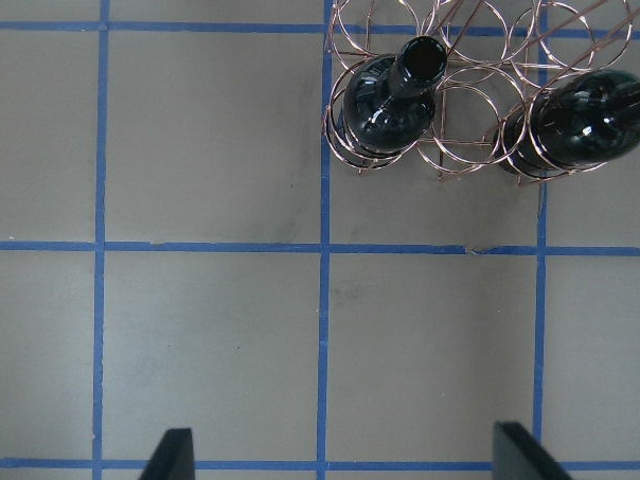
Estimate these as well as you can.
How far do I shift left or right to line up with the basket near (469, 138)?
right 16.8 cm
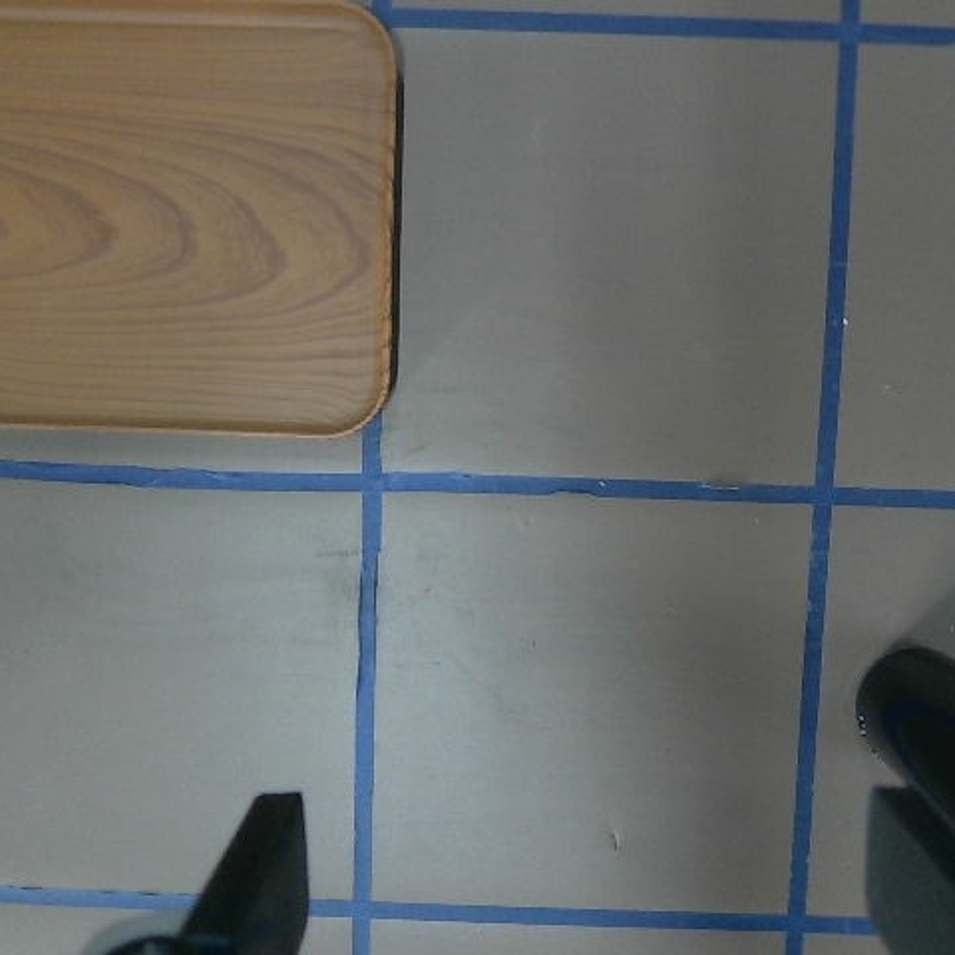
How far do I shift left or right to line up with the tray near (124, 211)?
left 21.5 cm
